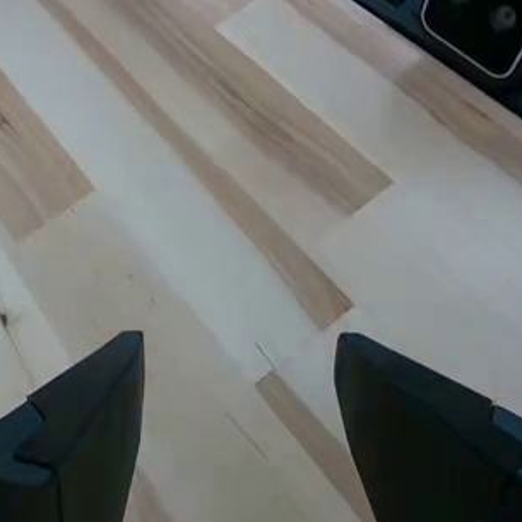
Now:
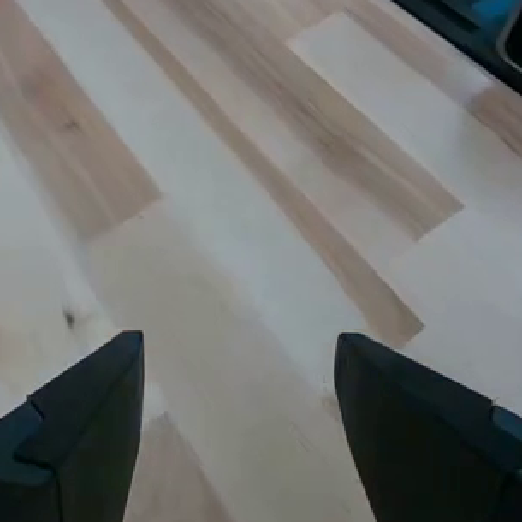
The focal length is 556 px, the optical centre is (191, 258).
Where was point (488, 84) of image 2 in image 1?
[416, 57]
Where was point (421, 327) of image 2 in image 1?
[351, 306]
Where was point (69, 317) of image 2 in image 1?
[3, 317]
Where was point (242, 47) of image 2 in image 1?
[171, 32]
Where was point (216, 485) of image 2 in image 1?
[150, 476]
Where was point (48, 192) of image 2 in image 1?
out of view
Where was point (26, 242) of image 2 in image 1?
out of view
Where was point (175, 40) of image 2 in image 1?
[105, 29]
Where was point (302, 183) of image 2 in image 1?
[231, 168]
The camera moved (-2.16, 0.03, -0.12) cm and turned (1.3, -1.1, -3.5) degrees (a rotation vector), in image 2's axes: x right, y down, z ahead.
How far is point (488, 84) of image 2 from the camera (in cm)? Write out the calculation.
In image 1: (416, 57)
Lens distortion: small
Corrected for the turn = (416, 57) rotated by (-1.3, 1.1, 3.5) degrees = (438, 84)
Disparity in x = 438 - 488 = -50 px
Pixels from centre = 438 - 191 = 247 px
Depth = (focal length * move right - pixels from centre * move ahead) / disparity = (556 * (-2.16) - 247 * (-0.12)) / (-50) = (-1200.96 - (-29.64)) / (-50) = -1171.32 / (-50) = 23.4 cm
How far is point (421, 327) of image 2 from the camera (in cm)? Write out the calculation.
In image 1: (351, 306)
Lens distortion: small
Corrected for the turn = (351, 306) rotated by (-1.3, 1.1, 3.5) degrees = (359, 329)
Disparity in x = 359 - 421 = -62 px
Pixels from centre = 359 - 191 = 168 px
Depth = (focal length * move right - pixels from centre * move ahead) / disparity = (556 * (-2.16) - 168 * (-0.12)) / (-62) = (-1200.96 - (-20.16)) / (-62) = -1180.8 / (-62) = 19.0 cm
